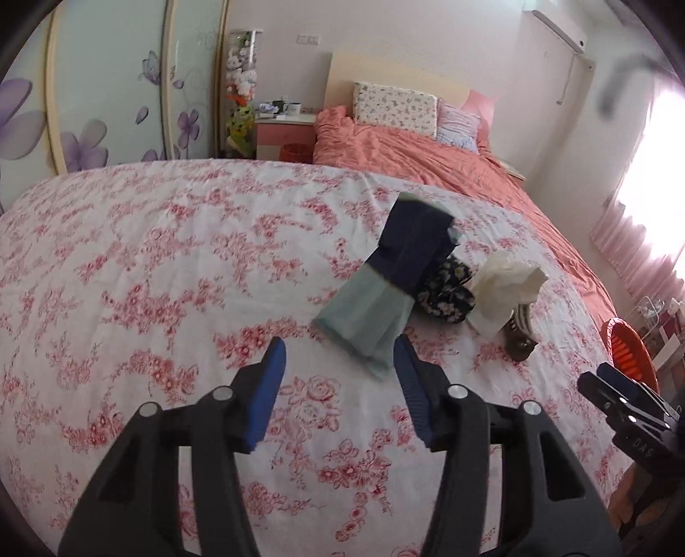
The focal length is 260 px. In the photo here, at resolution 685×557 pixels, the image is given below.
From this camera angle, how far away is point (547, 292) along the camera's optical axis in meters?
0.259

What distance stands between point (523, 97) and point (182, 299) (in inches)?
115.97

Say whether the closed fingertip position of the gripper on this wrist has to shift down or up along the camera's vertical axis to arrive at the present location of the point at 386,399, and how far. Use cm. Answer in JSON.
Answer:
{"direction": "down", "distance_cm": 3.8}

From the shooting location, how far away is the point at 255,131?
1.570 metres

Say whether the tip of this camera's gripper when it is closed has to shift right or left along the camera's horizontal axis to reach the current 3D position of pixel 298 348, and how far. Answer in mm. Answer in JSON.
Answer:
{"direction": "left", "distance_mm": 27}

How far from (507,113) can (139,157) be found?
9.439 feet

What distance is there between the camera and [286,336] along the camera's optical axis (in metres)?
0.166

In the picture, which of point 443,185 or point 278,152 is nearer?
point 443,185

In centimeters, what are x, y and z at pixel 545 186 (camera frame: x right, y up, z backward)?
(233.0, 106.5, -218.6)

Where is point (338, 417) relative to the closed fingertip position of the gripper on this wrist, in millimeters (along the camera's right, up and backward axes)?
(-1, -43, -5)

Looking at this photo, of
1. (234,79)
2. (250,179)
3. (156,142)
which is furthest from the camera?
(234,79)

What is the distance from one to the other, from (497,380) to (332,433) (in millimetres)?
130

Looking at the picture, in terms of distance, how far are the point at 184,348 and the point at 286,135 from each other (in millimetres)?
1771

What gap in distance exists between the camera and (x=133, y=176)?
28.4 cm

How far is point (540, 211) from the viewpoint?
127.2 cm

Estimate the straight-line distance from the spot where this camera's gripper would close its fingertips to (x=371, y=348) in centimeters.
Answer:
3.6

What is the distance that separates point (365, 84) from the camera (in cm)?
148.7

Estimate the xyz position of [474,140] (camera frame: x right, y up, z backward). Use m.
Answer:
(1.111, 1.162, -1.763)

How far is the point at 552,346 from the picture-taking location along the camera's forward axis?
0.197m

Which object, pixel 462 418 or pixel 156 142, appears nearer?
pixel 462 418

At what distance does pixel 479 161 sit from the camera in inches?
62.57

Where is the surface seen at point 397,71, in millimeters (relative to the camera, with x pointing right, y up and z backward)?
(429, 1578, -1502)

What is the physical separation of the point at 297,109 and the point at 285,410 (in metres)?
2.001

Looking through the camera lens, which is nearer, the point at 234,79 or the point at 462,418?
the point at 462,418

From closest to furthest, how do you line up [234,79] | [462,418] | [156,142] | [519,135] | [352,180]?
1. [462,418]
2. [352,180]
3. [156,142]
4. [234,79]
5. [519,135]

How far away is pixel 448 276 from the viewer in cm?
17.2

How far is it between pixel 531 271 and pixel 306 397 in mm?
179
